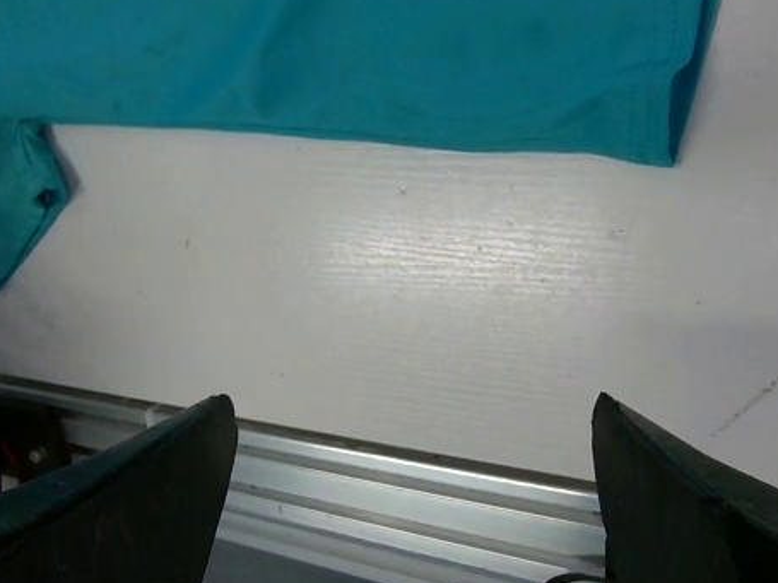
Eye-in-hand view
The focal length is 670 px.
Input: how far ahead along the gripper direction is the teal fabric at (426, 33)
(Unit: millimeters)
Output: About 191 millimeters, forward only.
